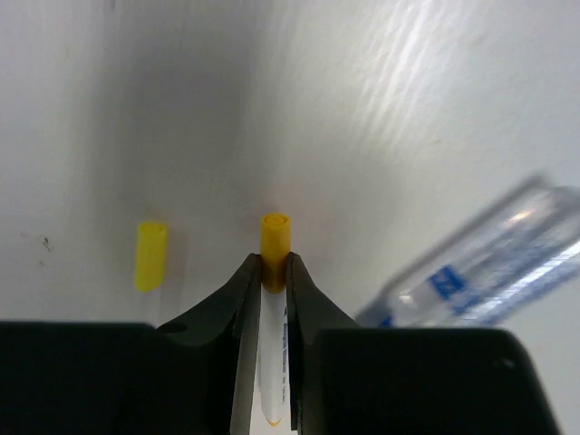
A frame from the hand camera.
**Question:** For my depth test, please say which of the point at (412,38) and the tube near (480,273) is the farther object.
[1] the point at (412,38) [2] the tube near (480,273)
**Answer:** 2

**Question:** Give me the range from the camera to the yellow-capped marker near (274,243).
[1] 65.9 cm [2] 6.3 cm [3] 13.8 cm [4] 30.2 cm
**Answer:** 3

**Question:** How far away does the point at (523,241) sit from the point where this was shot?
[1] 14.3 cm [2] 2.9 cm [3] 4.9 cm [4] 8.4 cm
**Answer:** 1

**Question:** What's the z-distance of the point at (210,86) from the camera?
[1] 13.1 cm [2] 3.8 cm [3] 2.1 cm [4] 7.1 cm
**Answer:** 1

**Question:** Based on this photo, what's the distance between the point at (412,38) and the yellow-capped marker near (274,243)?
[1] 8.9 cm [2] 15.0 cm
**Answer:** 1

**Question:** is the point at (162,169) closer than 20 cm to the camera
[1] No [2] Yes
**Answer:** 2

